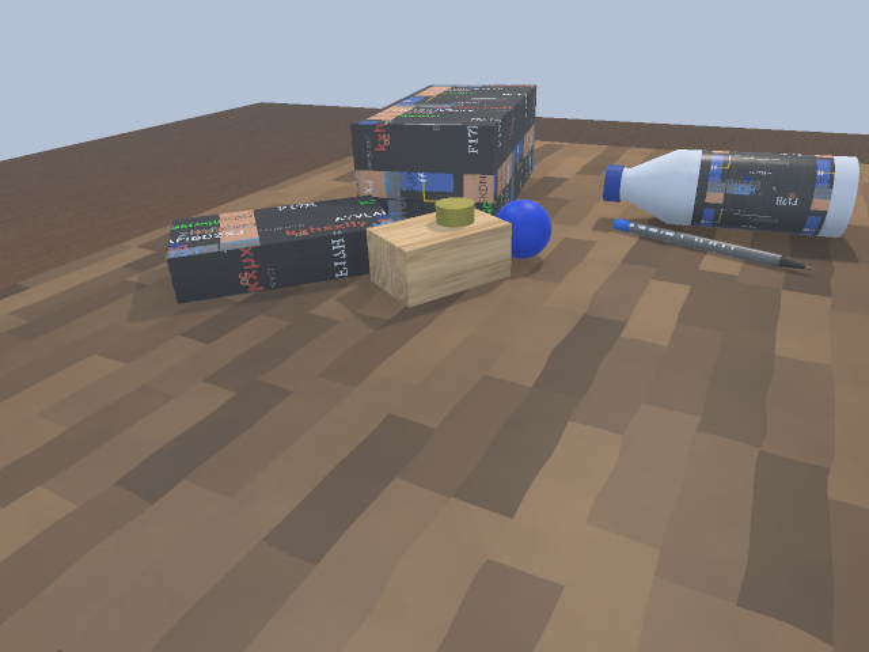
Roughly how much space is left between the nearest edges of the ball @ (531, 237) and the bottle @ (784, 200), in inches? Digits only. 3
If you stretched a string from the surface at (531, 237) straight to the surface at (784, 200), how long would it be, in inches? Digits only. 7
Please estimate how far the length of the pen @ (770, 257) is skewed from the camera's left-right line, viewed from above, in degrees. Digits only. 45
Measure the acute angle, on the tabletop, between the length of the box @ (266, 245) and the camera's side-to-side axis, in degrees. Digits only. 18
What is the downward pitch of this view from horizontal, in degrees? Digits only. 28
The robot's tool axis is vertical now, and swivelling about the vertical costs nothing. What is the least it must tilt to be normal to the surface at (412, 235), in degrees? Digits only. 0
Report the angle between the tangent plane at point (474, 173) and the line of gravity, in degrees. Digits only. 0
